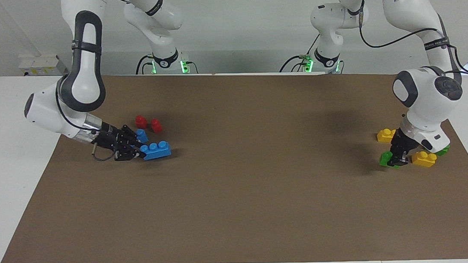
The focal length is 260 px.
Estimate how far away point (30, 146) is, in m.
0.999
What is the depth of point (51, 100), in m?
0.699
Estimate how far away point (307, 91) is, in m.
1.194
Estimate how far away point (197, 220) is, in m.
0.856
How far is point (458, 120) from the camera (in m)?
1.118
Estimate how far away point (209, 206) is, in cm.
88.3
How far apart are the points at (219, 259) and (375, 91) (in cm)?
96.0
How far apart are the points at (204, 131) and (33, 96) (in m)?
0.542
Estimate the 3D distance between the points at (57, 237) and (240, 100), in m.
0.798
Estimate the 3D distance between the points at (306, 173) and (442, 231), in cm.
45.8
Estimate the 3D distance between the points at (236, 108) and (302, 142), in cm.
31.6
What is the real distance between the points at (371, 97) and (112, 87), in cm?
115.7
